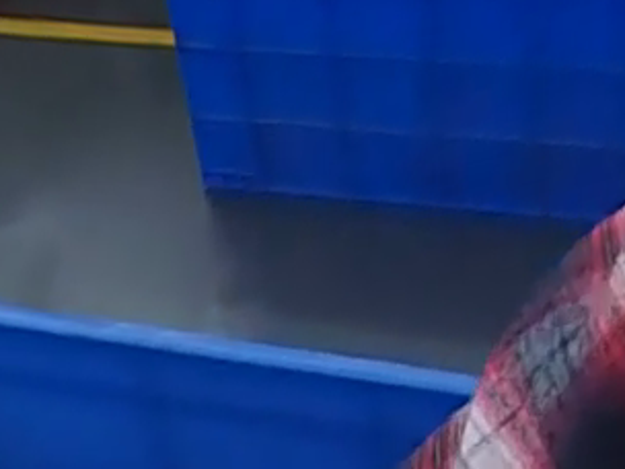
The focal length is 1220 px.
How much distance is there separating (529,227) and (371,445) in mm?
963

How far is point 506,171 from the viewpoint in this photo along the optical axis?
1.77 m

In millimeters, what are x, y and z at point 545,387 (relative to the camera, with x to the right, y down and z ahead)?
(44, 29, 230)

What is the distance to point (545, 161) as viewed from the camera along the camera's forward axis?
68.70 inches

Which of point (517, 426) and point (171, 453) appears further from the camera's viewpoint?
point (171, 453)

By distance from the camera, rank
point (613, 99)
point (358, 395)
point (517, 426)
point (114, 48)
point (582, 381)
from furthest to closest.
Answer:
point (114, 48) → point (613, 99) → point (358, 395) → point (517, 426) → point (582, 381)

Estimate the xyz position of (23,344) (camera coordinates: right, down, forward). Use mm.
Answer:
(-248, 94, 1077)

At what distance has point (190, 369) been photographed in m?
1.00

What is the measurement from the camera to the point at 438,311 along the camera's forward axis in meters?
1.84

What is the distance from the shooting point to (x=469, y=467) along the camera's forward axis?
239 millimetres

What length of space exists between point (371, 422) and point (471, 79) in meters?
0.78

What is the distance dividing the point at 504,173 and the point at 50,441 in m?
0.87

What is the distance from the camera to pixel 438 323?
1831 mm

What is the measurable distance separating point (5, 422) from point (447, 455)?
37.03 inches

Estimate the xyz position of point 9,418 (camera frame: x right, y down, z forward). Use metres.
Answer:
(-0.275, 0.167, 1.141)

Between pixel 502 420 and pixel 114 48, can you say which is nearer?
pixel 502 420

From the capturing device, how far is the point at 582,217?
1.85 metres

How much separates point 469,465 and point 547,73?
1465 mm

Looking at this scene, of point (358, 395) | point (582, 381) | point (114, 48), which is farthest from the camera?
point (114, 48)

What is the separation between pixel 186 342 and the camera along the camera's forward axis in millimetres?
998

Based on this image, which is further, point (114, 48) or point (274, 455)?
point (114, 48)

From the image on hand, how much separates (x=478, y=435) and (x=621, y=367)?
0.124 feet

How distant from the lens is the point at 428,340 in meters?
1.82
